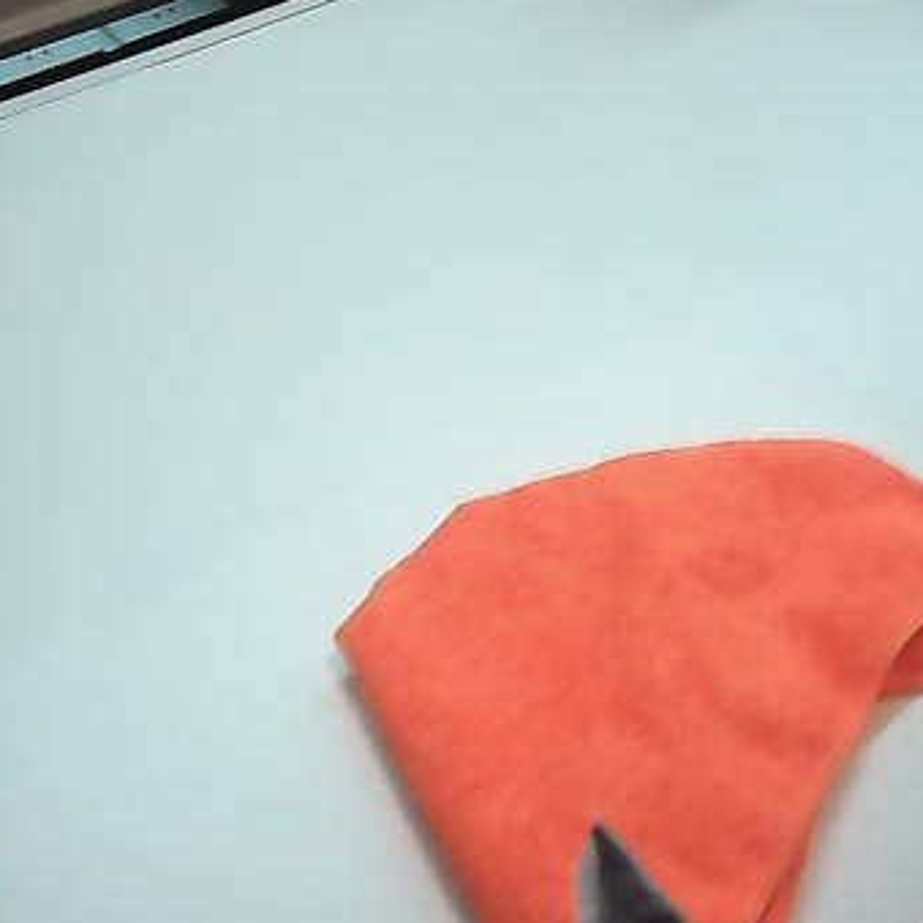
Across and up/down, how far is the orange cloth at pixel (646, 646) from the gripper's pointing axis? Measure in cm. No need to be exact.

right 8 / down 17

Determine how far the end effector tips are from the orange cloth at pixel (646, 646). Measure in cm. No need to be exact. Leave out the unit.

29

